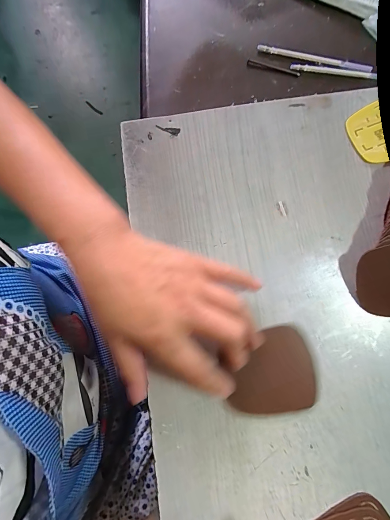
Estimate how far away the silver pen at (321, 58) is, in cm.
30.2
